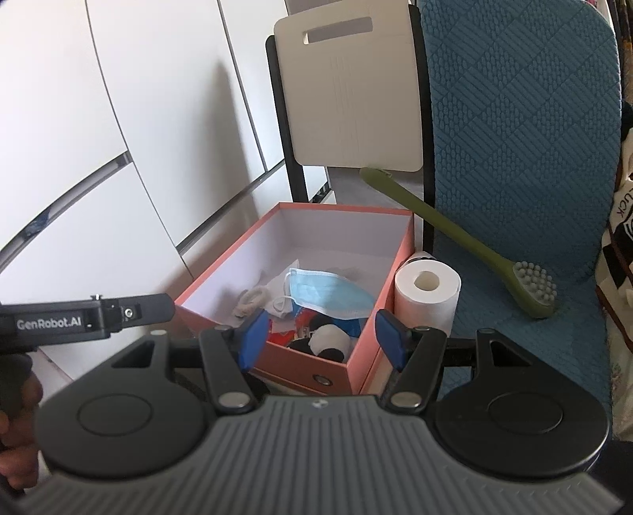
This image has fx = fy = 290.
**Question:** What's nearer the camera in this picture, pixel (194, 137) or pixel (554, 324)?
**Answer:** pixel (554, 324)

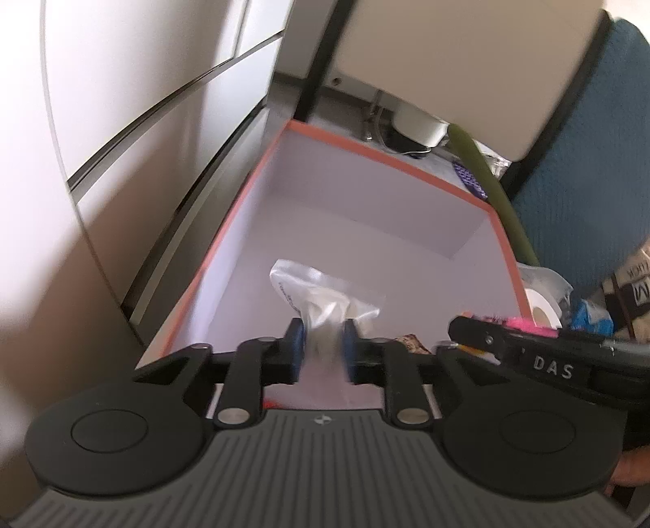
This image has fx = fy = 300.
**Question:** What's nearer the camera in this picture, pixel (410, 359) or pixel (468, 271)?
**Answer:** pixel (410, 359)

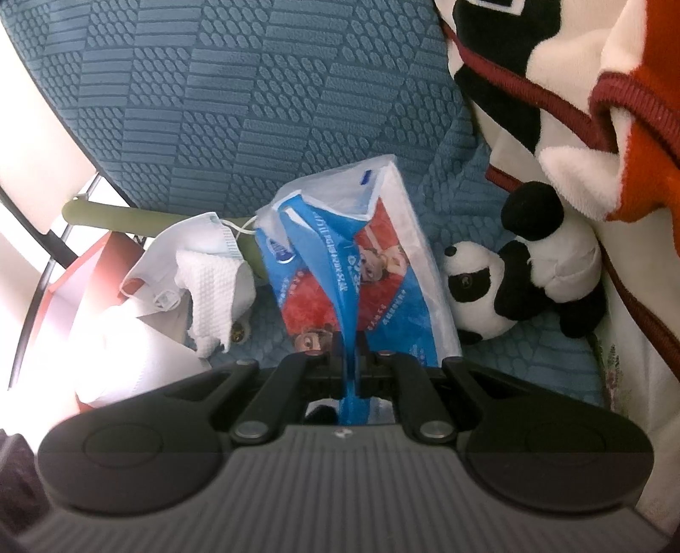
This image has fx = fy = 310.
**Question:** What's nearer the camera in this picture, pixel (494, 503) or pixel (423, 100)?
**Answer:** pixel (494, 503)

